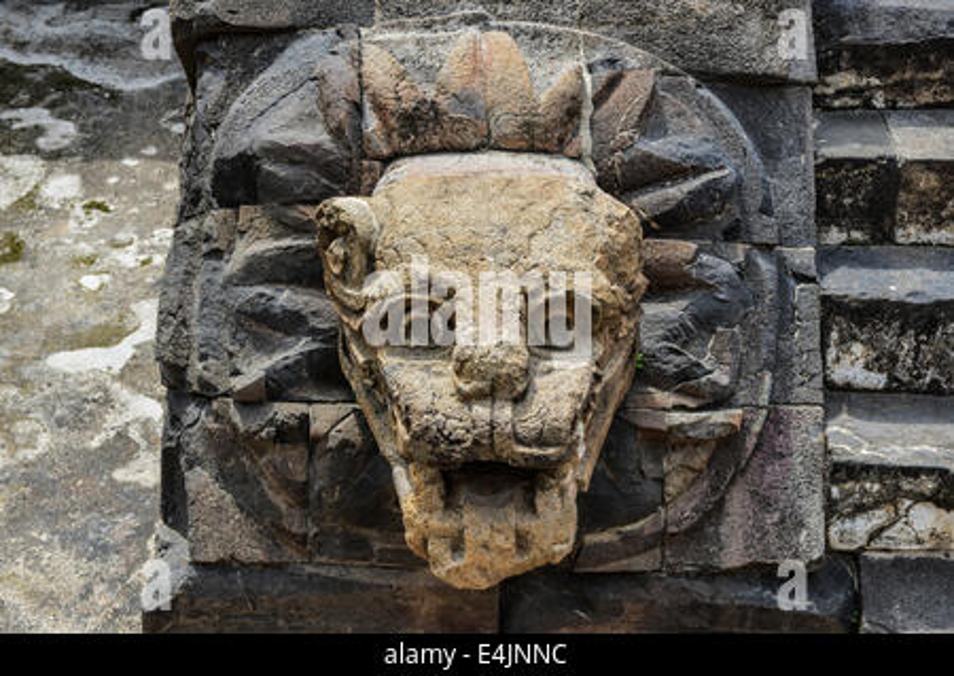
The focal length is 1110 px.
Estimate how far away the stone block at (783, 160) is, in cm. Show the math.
Edges: (764, 84), (771, 244)
Actual size ≈ 36.4 cm
Apparent size = √((771 − 764)² + (244 − 84)²) = 160 px
Distance = focal length × actual size / apparent size = 1110 × 36.4 / 160 = 252.5 cm
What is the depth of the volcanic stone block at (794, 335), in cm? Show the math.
Edges: (798, 247), (797, 404)
Actual size ≈ 34.8 cm
Apparent size = √((798 − 797)² + (404 − 247)²) = 157 px
Distance = focal length × actual size / apparent size = 1110 × 34.8 / 157 = 246.0 cm
